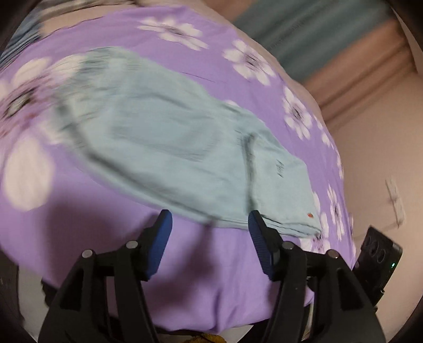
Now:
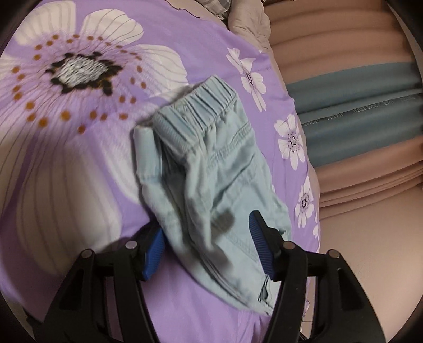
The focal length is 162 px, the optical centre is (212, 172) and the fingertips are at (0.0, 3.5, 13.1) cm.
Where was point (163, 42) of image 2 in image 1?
[65, 55]
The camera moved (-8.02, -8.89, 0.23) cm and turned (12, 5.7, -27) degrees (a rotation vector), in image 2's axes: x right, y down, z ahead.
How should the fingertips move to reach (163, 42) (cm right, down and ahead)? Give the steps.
In image 1: (65, 55)
Lens distortion: too large to triangulate
Depth by eye ≈ 13.7 cm
Right of the camera ≈ -5.7 cm
Down from the camera ≈ -15.2 cm
Offset = (right, down, depth) − fingertips = (-5.7, -15.2, 13.7) − (0.0, 3.5, 13.1) = (-5.7, -18.7, 0.6) cm
Between the fingers? no
